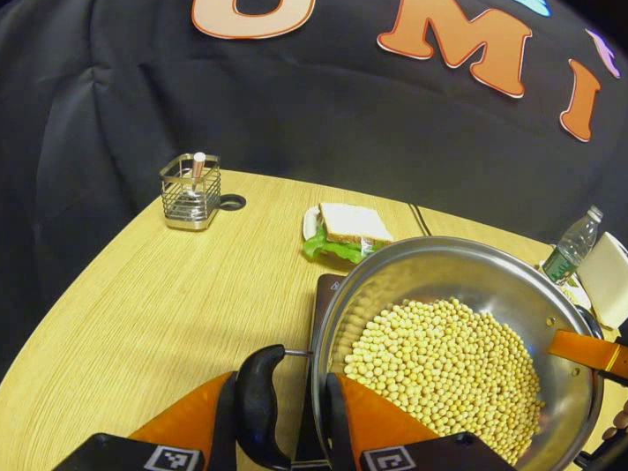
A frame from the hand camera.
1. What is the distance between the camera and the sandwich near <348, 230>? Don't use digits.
Four hundred twenty-four millimetres.
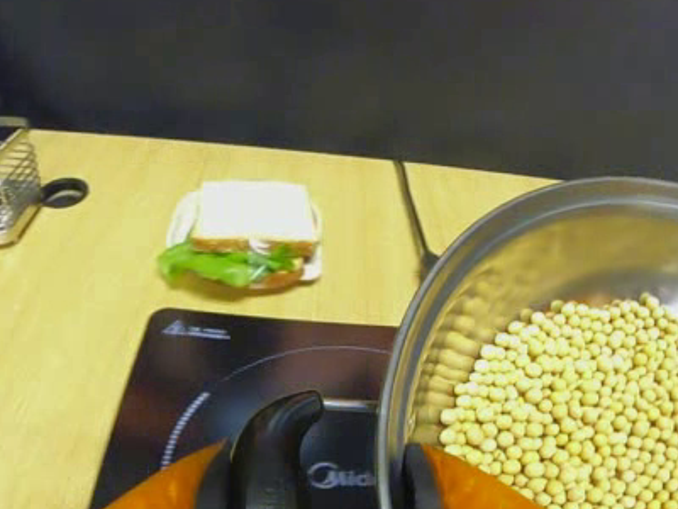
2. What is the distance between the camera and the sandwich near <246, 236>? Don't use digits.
Four hundred fifty-one millimetres.
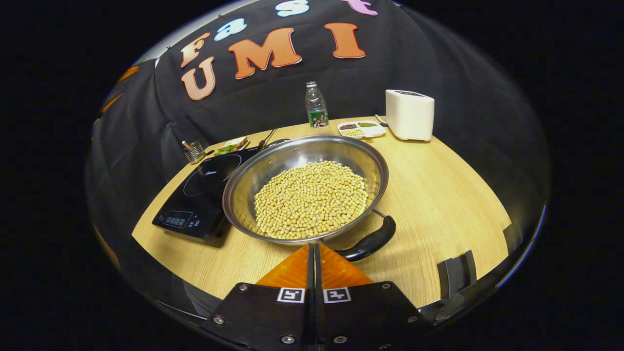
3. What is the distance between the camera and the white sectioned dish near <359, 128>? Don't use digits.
Four hundred sixty-four millimetres.
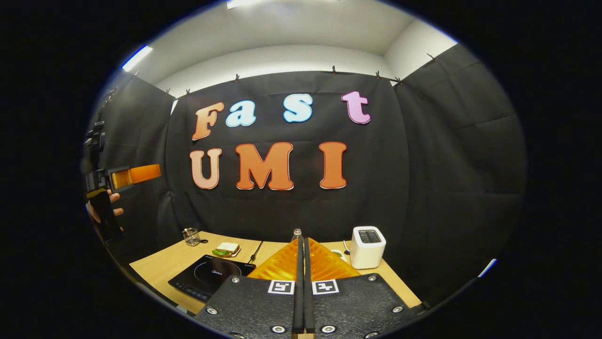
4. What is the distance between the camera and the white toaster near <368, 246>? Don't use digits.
Four hundred thirty-seven millimetres.
